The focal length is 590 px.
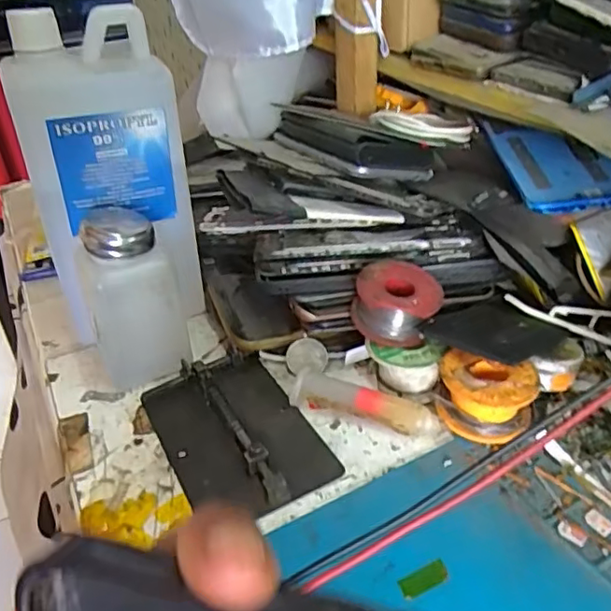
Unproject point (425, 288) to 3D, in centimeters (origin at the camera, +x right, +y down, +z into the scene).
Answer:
(7.4, -1.1, 36.6)

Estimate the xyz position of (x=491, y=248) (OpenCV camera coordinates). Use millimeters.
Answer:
(124, -38, 394)

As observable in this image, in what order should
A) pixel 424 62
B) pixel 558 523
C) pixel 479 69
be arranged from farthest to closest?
pixel 424 62 → pixel 479 69 → pixel 558 523

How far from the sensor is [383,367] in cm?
35.8

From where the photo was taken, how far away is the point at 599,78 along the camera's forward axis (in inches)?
13.60

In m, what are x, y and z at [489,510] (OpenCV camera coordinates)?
(0.091, 0.101, 0.292)

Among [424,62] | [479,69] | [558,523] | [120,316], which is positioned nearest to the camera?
[558,523]

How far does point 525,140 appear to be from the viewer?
416mm

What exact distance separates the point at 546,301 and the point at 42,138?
325 millimetres

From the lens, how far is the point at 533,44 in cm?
38.7

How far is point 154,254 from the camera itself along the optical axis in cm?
34.6

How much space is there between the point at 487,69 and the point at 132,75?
229 mm

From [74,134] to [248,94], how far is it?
203 millimetres

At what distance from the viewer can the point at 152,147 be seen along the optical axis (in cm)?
36.8

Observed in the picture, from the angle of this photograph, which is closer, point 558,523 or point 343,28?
point 558,523

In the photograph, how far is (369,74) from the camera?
495mm

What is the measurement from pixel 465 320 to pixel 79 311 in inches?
10.60

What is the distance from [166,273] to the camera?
0.347 meters

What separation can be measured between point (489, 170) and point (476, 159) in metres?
0.013

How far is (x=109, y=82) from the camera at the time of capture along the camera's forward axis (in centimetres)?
33.8

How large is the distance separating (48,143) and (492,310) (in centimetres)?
29.6

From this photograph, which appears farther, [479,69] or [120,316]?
[479,69]

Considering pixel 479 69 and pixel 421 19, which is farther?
pixel 421 19
